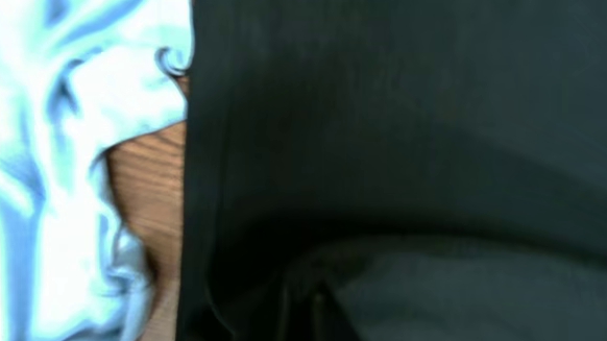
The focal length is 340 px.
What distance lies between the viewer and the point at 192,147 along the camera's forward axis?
15.8 centimetres

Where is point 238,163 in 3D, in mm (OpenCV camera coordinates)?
(-31, -3, 160)

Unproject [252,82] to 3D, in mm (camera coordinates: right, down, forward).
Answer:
(-23, -40, 157)

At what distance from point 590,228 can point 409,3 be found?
0.460 feet

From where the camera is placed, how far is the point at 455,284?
165mm

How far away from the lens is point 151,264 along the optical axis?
0.549ft

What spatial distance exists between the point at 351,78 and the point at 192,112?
7.5 centimetres

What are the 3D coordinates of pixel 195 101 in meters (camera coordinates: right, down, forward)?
(-0.049, -0.032, 0.155)

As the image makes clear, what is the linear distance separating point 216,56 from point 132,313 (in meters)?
0.127

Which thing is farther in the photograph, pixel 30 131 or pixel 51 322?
pixel 51 322

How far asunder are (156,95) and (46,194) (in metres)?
0.064

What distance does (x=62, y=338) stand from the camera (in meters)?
0.159

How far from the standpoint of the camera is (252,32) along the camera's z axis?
0.155m

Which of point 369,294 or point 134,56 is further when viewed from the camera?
point 369,294

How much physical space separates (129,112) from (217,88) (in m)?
0.039

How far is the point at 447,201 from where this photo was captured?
16.3 cm

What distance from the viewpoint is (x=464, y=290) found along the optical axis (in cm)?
16.6

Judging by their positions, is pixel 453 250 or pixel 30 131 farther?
pixel 453 250

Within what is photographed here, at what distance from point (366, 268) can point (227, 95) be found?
10.5 cm

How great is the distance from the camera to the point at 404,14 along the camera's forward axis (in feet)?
0.505

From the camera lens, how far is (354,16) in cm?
15.4
